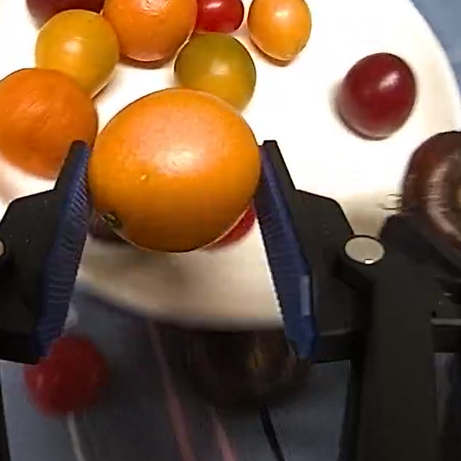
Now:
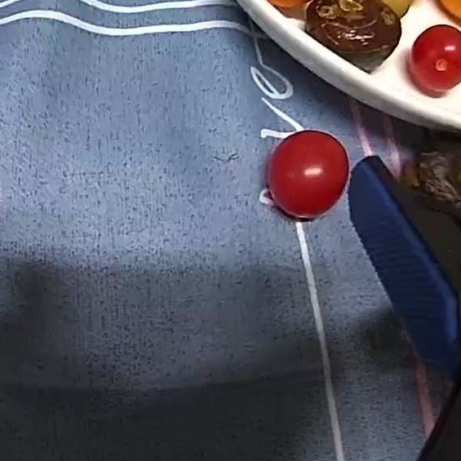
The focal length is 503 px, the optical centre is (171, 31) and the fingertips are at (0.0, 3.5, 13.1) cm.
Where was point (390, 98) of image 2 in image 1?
[137, 307]
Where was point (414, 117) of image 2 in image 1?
[169, 321]
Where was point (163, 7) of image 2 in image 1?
out of view
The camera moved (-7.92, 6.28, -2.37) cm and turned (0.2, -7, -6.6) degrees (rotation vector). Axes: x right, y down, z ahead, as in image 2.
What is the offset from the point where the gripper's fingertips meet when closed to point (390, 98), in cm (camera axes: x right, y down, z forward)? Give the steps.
In image 1: (137, 307)
Lens distortion: too large to triangulate
Depth by eye ~ 16.5 cm
Right of the camera ~ 7.8 cm
Down from the camera ~ 2.4 cm
Offset = (right, down, depth) - fingertips = (7.8, 2.4, 16.5) - (0.0, 3.5, 13.1) = (7.8, -1.1, 3.4) cm
If I closed now, would that point be between the fingertips? no
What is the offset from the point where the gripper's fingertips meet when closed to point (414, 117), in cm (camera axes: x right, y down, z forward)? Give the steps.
In image 1: (169, 321)
Lens distortion: too large to triangulate
Depth by eye ~ 16.8 cm
Right of the camera ~ 8.9 cm
Down from the camera ~ 3.1 cm
Offset = (right, down, depth) - fingertips = (8.9, 3.1, 16.8) - (0.0, 3.5, 13.1) = (8.9, -0.4, 3.7) cm
If I closed now, would that point be between the fingertips? no
